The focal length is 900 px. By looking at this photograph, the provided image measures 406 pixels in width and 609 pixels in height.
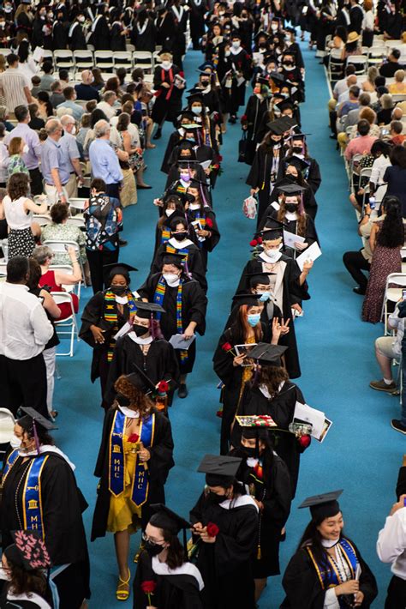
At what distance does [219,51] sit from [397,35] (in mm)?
6103

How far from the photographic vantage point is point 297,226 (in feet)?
29.3

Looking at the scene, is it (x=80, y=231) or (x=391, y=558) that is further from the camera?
(x=80, y=231)

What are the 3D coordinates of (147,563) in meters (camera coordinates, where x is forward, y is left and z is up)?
(4.66, 0.28, -1.33)

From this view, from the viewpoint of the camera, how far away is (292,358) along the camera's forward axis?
770 cm

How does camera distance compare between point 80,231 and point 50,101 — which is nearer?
point 80,231

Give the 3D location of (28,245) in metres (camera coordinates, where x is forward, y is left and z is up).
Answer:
(9.09, 1.75, 0.59)

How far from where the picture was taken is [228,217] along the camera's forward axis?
42.5ft

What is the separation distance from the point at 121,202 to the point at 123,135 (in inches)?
41.8

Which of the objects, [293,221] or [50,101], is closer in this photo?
[293,221]

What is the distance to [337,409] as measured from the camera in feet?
26.5

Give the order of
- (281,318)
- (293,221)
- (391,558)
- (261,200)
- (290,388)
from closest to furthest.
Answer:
(391,558) → (290,388) → (281,318) → (293,221) → (261,200)

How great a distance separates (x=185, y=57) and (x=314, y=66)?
3304 mm

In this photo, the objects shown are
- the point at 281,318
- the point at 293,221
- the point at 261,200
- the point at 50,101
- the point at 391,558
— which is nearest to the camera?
the point at 391,558

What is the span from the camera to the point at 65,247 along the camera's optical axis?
9.25 meters

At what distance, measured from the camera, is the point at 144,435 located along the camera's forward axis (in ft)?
18.4

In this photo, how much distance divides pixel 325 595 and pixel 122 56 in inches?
644

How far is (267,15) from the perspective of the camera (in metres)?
21.9

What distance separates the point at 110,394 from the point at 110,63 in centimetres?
1432

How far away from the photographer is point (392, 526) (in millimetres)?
4793

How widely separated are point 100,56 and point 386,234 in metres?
12.2

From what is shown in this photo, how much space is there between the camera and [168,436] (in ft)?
18.8

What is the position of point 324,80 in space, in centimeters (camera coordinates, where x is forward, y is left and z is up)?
(2042, -274, 506)
